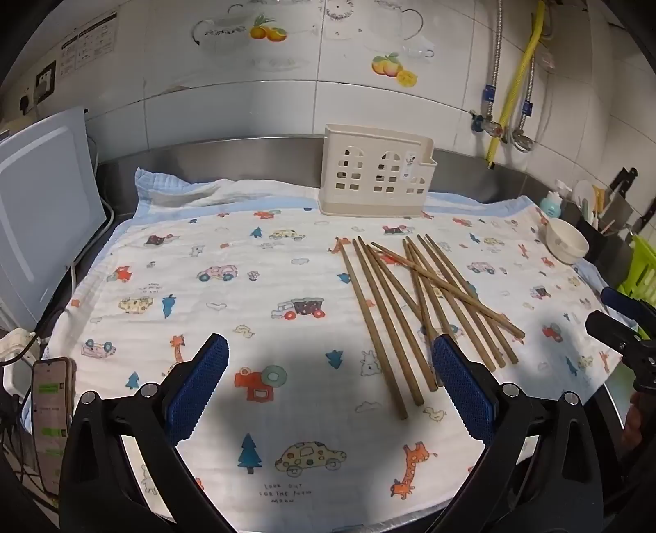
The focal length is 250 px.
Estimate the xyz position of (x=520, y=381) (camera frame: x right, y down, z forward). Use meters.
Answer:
(0.204, 0.125, 0.193)

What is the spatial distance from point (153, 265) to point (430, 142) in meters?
0.487

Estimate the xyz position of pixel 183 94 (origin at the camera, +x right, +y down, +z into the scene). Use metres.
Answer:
(-0.264, -0.305, 0.318)

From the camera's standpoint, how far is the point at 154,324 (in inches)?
8.37

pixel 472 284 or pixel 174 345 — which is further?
pixel 472 284

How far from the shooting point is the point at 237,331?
0.737 feet

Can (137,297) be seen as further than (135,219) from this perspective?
No

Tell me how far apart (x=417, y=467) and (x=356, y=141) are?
0.387 meters

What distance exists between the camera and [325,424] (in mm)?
167

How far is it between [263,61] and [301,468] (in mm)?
538

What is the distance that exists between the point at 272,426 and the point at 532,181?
32.54 inches

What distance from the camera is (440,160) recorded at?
49.4 centimetres

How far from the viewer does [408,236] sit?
1.237ft

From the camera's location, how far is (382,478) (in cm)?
13.3

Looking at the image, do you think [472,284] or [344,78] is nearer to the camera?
[472,284]

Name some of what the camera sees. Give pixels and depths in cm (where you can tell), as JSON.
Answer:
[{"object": "cream plastic utensil holder", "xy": [375, 172], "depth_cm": 37.1}, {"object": "white appliance", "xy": [40, 213]}, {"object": "cartoon-print cloth", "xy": [229, 295], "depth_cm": 25.8}, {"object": "phone", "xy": [51, 402]}]

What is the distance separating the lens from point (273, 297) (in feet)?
0.866

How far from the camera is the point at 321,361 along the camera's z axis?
0.211 m
